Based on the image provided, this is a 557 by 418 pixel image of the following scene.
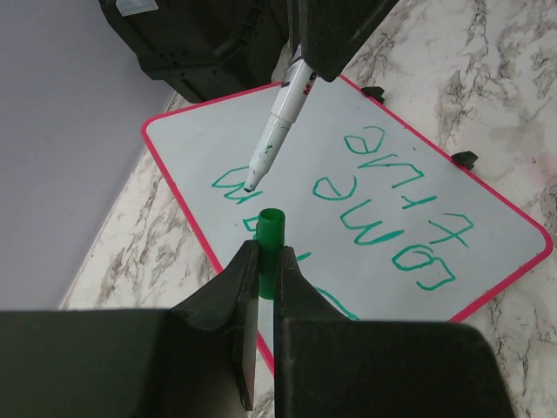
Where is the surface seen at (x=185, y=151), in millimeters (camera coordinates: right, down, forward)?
(-100, -64, 357)

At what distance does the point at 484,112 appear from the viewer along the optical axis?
402 mm

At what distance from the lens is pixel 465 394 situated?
3.0 centimetres

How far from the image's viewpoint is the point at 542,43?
0.405 meters

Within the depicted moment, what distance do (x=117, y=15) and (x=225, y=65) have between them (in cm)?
16.3

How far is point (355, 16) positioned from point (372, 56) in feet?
1.489

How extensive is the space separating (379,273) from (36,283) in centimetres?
55.1

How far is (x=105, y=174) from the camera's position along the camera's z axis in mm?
605

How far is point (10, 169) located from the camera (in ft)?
1.581

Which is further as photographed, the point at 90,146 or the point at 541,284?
the point at 90,146

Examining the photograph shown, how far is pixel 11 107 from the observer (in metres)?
0.467

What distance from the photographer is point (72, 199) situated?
0.566 meters

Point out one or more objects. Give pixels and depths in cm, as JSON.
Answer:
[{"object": "green marker cap", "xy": [271, 233], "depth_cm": 13.8}]

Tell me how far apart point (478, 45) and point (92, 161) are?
61.0 centimetres

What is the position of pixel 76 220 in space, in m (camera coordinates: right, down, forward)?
(-0.351, 0.013, 0.579)

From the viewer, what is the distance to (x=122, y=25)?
18.71 inches

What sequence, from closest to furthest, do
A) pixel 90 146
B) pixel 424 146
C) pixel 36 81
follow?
pixel 424 146
pixel 36 81
pixel 90 146

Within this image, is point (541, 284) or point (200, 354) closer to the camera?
point (200, 354)
